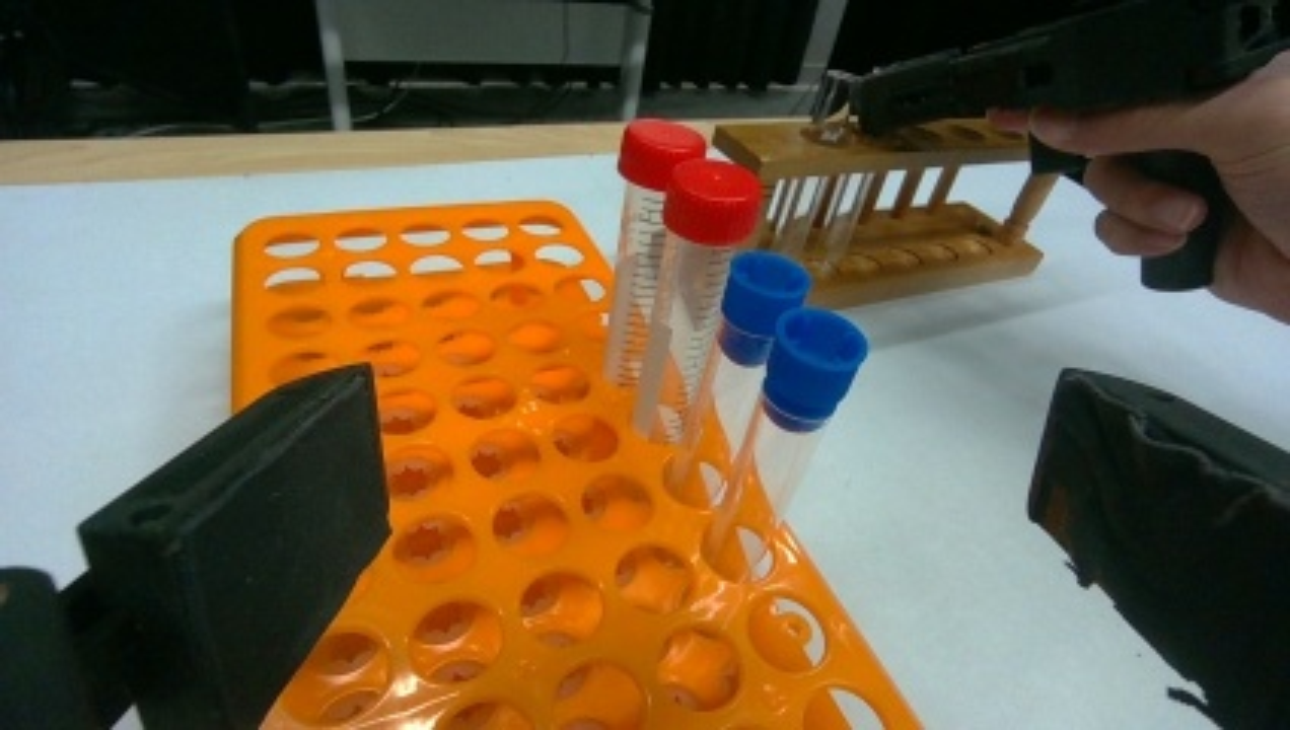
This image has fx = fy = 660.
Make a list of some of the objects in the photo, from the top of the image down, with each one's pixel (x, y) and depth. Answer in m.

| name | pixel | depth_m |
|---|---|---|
| glass test tube | [649, 147] | 0.156 |
| glass test tube | [710, 208] | 0.138 |
| wooden test tube rack | [871, 220] | 0.393 |
| glass test tube | [762, 284] | 0.128 |
| glass test tube | [813, 360] | 0.113 |
| orange tube rack | [536, 567] | 0.149 |

